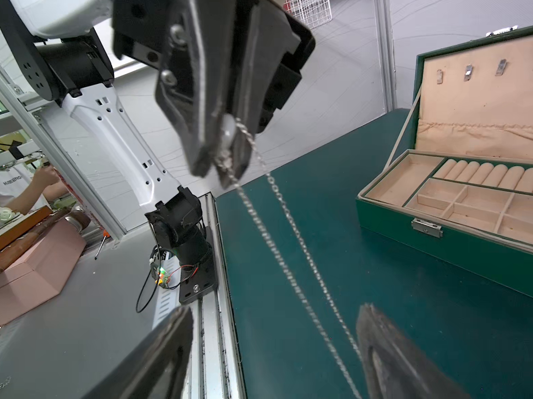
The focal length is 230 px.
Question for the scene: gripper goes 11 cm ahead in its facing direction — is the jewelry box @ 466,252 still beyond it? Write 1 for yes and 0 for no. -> 1
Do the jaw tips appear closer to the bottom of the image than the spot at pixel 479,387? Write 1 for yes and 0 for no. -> 0
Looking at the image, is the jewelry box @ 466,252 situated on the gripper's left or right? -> right
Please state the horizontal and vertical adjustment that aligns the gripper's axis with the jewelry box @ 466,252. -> right: 24.4 cm; down: 10.0 cm
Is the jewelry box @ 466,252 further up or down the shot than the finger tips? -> up
